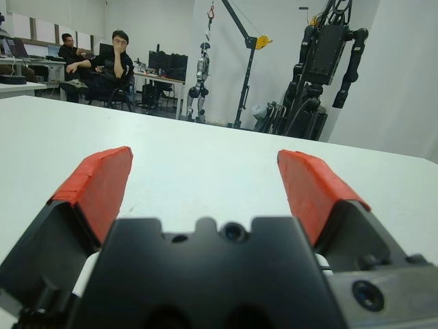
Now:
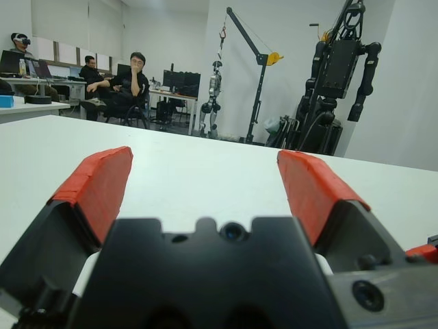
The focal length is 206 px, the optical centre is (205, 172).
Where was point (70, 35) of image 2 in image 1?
[47, 12]
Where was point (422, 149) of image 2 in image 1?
[402, 136]
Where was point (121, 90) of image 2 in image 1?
[103, 71]
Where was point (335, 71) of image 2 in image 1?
[322, 57]
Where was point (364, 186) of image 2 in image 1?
[345, 170]
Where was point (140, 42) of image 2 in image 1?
[122, 19]
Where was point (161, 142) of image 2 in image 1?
[146, 126]
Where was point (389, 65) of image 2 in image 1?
[374, 52]
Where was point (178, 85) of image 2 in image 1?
[165, 67]
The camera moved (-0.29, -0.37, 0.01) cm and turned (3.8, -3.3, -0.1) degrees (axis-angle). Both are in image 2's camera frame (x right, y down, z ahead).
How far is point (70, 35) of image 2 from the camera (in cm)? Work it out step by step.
In image 1: (47, 12)
Lens distortion: too large to triangulate
Depth ≈ 402.9 cm
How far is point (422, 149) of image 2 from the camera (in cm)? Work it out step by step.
In image 1: (402, 136)
Lens distortion: too large to triangulate
Depth ≈ 240.3 cm
